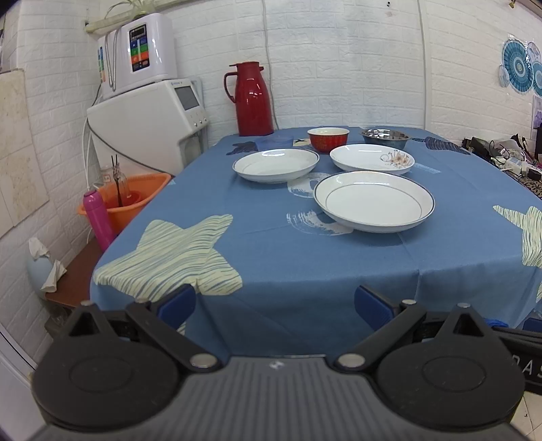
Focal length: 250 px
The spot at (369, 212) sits 13.5 inches from the camera.
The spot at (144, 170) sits 34.1 inches from the camera.
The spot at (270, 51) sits 33.1 inches from the camera.
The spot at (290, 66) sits 34.3 inches from the camera.
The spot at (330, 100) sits 36.9 inches from the camera.
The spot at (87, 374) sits 1.7 inches from the camera.
